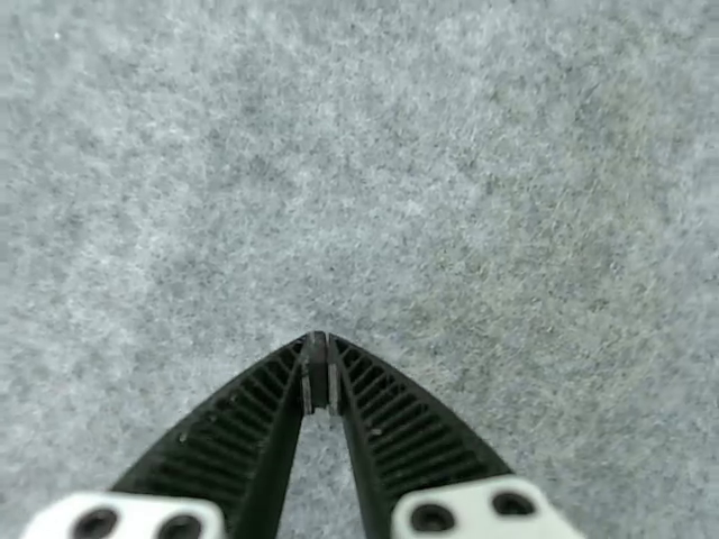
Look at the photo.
Operator: camera to pixel column 527, row 143 longer than camera to pixel column 203, row 475?
a) Yes
b) No
Robot: a
Operator: What's the z-distance of pixel column 247, row 74 from the camera?
a) 20.5 cm
b) 12.0 cm
c) 7.1 cm
Robot: b
Operator: Measure the straight-line distance from pixel column 65, row 195 to pixel column 247, row 74.
a) 0.6 cm
b) 2.4 cm
c) 5.0 cm
d) 1.2 cm
Robot: c
Operator: how far away is pixel column 65, row 195 from the camera in this shot
a) 5.6 cm
b) 11.8 cm
Robot: b
Operator: Distance of pixel column 21, row 103 from the lens?
a) 11.6 cm
b) 54.2 cm
c) 25.1 cm
Robot: a
Operator: Pixel column 21, row 103 from pixel column 427, row 111, distance?
a) 4.9 cm
b) 2.5 cm
c) 9.4 cm
d) 18.2 cm
Robot: c
Operator: How far off is pixel column 427, row 111 from whoever took this picture?
a) 12.7 cm
b) 22.0 cm
Robot: a
Operator: How far is pixel column 53, row 190 from where the picture was taken?
a) 5.9 cm
b) 11.8 cm
Robot: b
